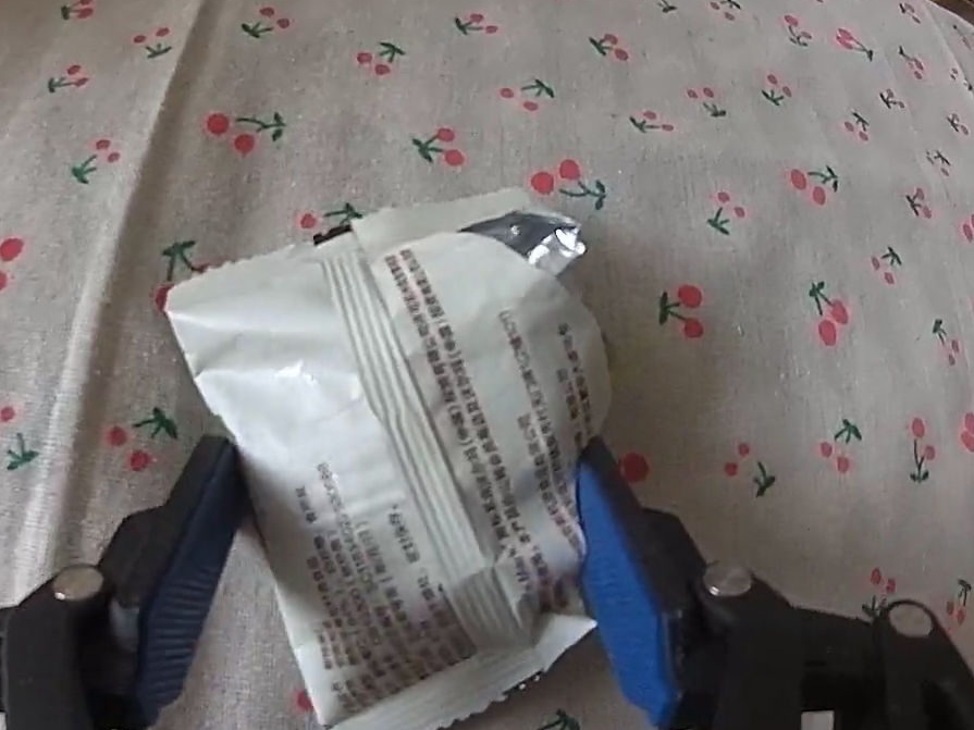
- How much jaw opening does the white snack wrapper located at (405, 383) require? (Unit: m)
- Close to 0.066 m.
